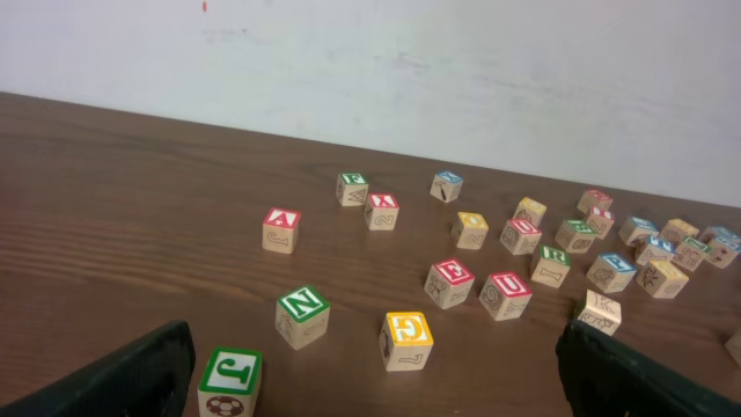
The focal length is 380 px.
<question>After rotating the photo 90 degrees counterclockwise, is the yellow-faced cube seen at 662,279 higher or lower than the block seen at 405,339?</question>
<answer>higher</answer>
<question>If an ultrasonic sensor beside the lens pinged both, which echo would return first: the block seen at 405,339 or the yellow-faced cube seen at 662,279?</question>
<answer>the block</answer>
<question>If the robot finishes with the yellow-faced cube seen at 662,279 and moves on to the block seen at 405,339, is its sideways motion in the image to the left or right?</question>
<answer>left</answer>
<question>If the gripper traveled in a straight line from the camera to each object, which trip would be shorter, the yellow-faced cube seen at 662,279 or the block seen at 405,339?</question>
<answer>the block</answer>
